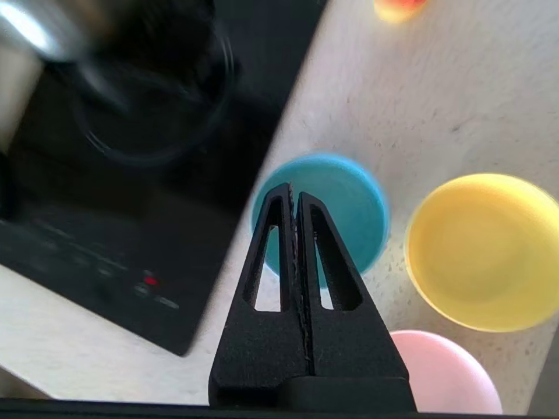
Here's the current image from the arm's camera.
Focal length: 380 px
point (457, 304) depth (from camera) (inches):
12.1
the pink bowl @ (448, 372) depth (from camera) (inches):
12.4
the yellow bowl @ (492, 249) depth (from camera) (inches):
13.3
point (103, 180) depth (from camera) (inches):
14.9
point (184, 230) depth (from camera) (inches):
14.5
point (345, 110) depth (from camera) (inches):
14.4
